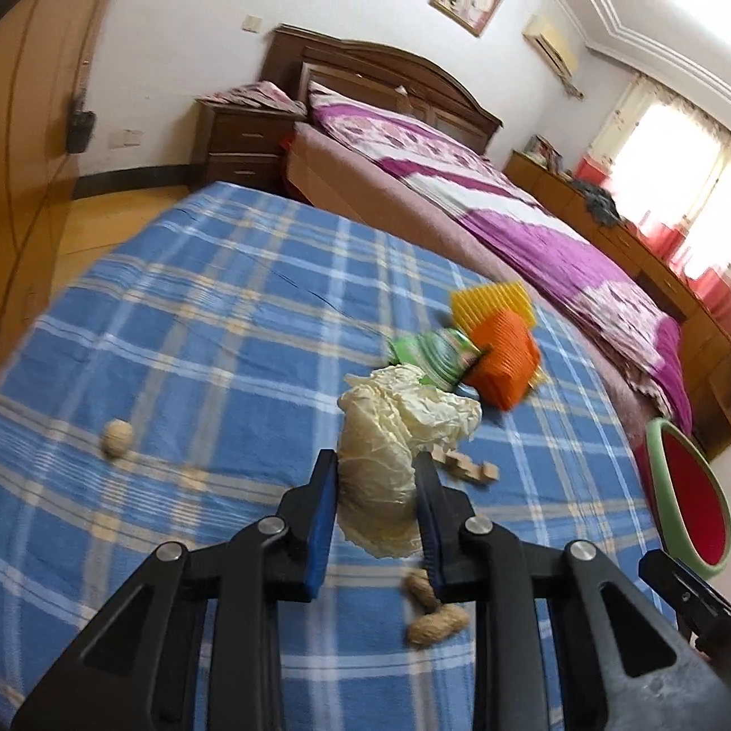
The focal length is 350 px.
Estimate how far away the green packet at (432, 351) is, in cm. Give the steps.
Real size ≈ 5.1 cm
Edges: (406, 336), (467, 371)
Apparent size = sqrt((467 - 406)^2 + (371 - 336)^2) = 70 px
Distance from the camera = focal length * real size / apparent size = 350 * 5.1 / 70 = 25.5 cm
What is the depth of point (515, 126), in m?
2.52
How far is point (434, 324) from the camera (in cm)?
32.1
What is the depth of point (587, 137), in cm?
242.5
